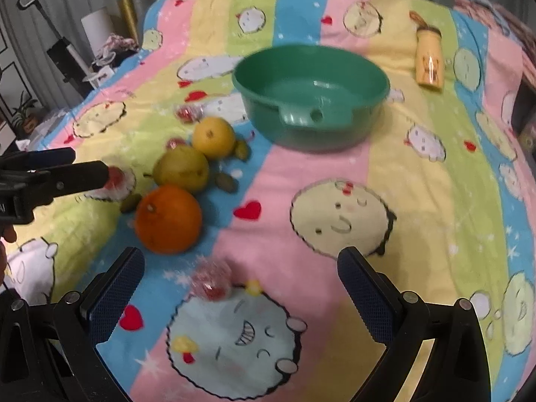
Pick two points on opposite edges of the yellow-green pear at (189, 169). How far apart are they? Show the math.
Physical span ~ 5.8 cm
Edge pixels: (157, 161), (209, 174)
Span in the image = sqrt((209 - 157)**2 + (174 - 161)**2) = 54 px
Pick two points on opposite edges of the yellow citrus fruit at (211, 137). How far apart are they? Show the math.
Physical span ~ 5.1 cm
Edge pixels: (193, 132), (235, 144)
Span in the image = sqrt((235 - 193)**2 + (144 - 132)**2) = 44 px
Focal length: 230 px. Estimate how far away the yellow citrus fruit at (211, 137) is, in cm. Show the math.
Depth = focal length * physical span / span in the image = 230 * 5.1 / 44 = 26.7 cm
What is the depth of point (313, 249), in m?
0.190
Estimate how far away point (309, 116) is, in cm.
19.9
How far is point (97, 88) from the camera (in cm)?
51.6
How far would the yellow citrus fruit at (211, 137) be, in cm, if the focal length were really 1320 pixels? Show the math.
Depth = focal length * physical span / span in the image = 1320 * 5.1 / 44 = 153.0 cm
